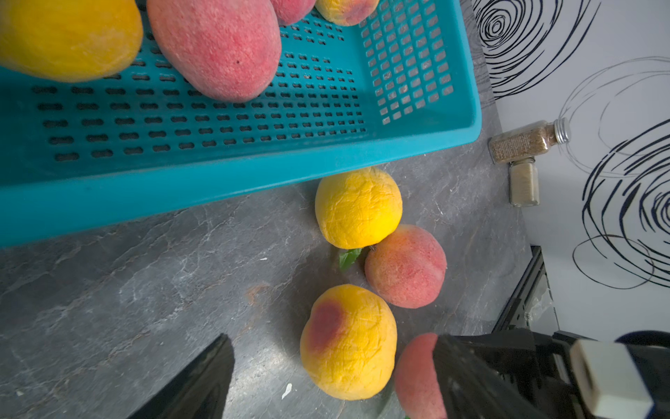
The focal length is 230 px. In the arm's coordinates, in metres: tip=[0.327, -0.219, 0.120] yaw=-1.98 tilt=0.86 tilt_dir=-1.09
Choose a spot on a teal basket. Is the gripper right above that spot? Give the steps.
Teal basket: pixel (122, 147)
Going straight down, the gripper lands at: (248, 299)
Error right in the picture ≈ -0.085 m
Error up in the picture ≈ 0.096 m
Picture right, in the arm's axes = (cos(yaw), sin(yaw)) = (cos(-1.98), sin(-1.98)) = (-0.398, -0.917)
Picture up, in the arm's axes = (-sin(yaw), cos(yaw)) = (0.917, -0.398)
Move = error right × picture right + error up × picture up = -0.085 × (-0.398, -0.917) + 0.096 × (0.917, -0.398) = (0.122, 0.040) m
New position = tip + move = (0.327, -0.219) + (0.122, 0.040) = (0.449, -0.179) m
Length of the move = √(0.122² + 0.040²) = 0.128 m
Lined up (within 0.02 m)? 0.128 ≥ 0.02, so no
